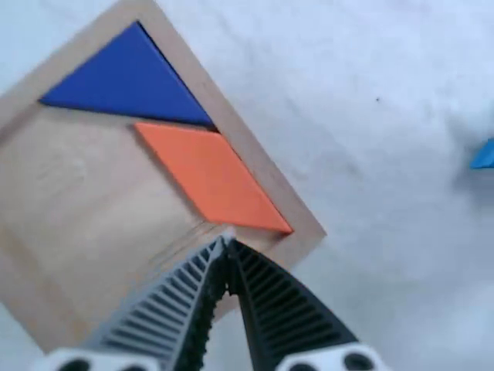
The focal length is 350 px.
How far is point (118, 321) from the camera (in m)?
0.087
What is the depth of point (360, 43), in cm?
14.3
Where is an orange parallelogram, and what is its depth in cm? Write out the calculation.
Location: (213, 177)
Edges: (187, 198), (239, 157)
Apparent size = sqrt((239 - 187)^2 + (198 - 157)^2) = 66 px
Real size ≈ 2.7 cm
Depth = focal length * real size / apparent size = 350 * 2.7 / 66 = 14.3 cm
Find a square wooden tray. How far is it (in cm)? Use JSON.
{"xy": [72, 202], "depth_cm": 14.5}
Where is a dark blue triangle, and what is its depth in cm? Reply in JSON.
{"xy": [127, 78], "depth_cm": 13.9}
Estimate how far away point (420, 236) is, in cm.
14.7
